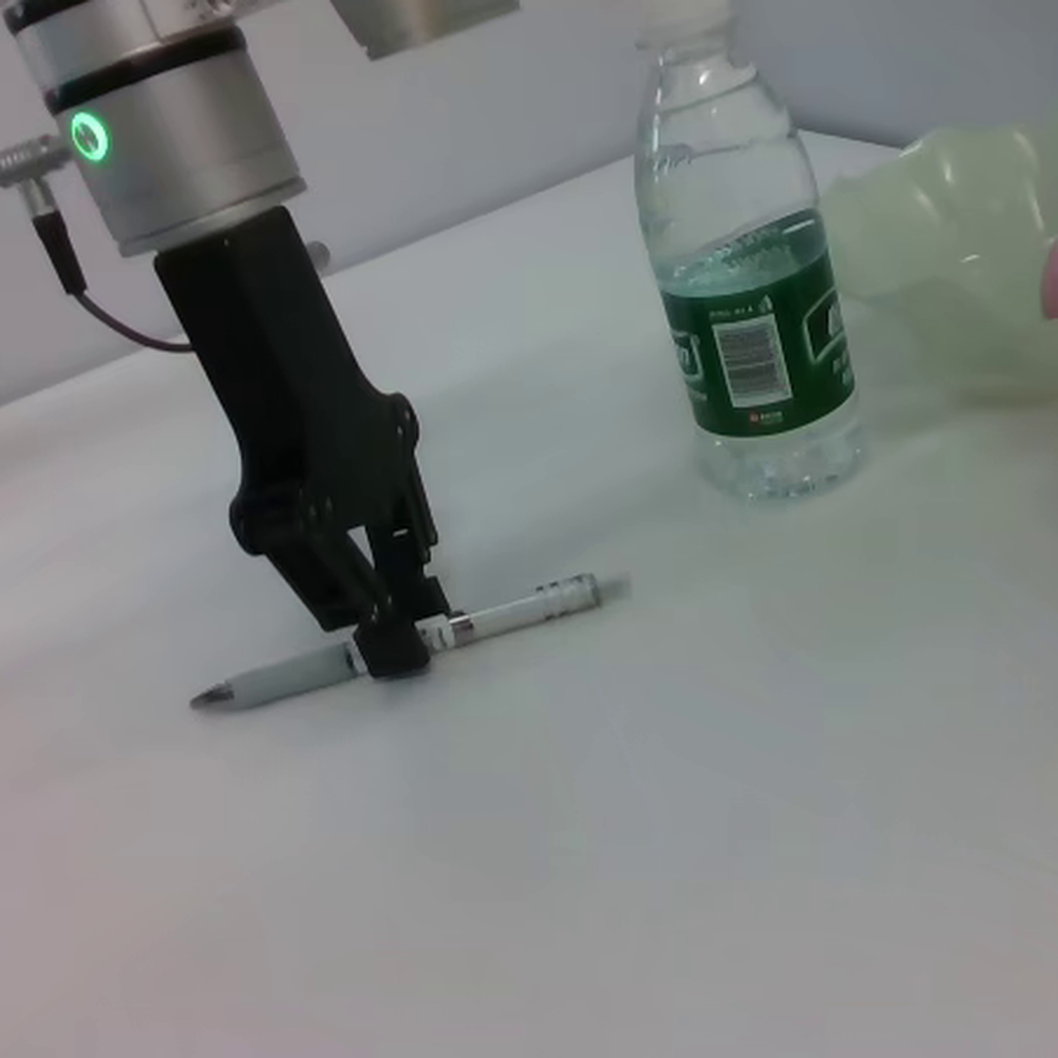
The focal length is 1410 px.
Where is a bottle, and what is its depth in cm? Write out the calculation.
Location: (729, 197)
Opposite edges: (648, 247), (818, 213)
Apparent size = √((818 − 648)² + (247 − 213)²) = 173 px
Physical size ≈ 5.7 cm
Distance from the camera = focal length × physical size / apparent size = 1410 × 5.7 / 173 = 46.5 cm
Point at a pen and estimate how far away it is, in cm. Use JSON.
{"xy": [333, 665], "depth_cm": 46.8}
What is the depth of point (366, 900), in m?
0.375
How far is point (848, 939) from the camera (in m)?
0.323
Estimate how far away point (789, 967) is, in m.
0.320
